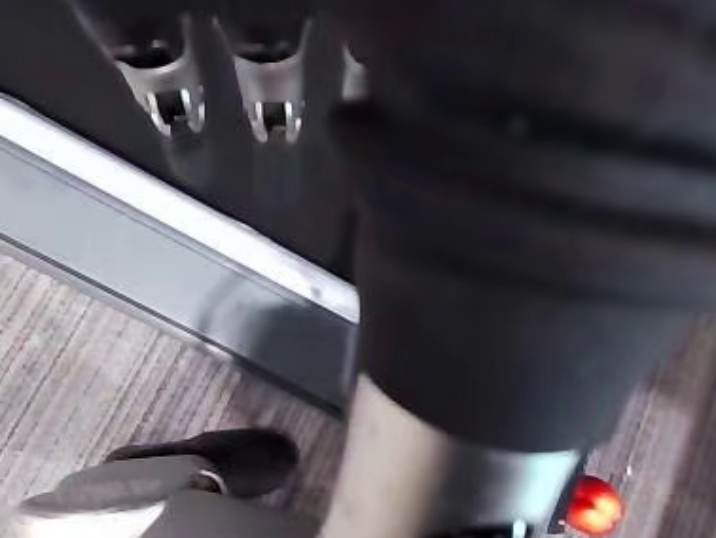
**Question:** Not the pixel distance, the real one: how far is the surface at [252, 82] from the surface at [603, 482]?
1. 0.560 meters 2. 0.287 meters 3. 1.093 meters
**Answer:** 1

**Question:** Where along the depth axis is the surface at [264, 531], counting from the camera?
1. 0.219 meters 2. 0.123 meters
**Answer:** 1

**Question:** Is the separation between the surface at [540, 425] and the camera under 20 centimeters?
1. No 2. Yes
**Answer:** 2

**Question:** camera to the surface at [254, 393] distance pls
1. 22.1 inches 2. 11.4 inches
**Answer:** 1

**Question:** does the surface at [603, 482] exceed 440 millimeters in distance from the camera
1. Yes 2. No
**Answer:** 1

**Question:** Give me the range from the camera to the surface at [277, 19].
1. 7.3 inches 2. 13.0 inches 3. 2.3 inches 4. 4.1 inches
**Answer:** 4

